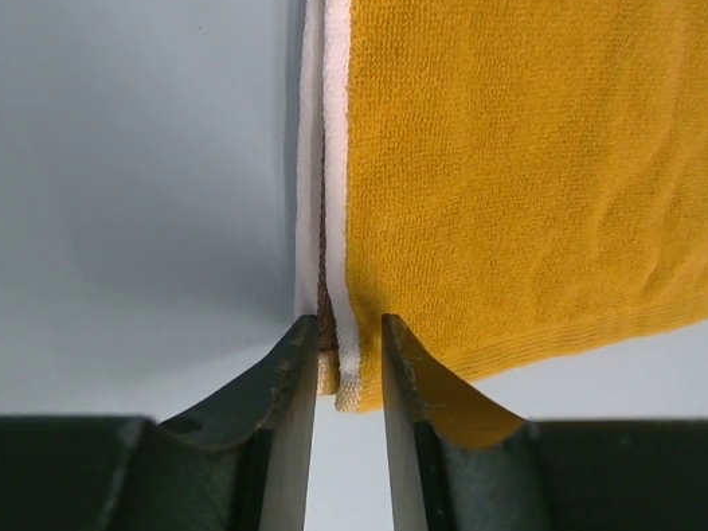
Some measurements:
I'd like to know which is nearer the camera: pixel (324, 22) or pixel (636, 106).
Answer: Pixel (324, 22).
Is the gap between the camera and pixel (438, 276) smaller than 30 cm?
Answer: Yes.
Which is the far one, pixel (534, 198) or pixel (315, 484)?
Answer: Pixel (315, 484).
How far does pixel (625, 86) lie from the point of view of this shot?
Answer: ~14.7 cm.
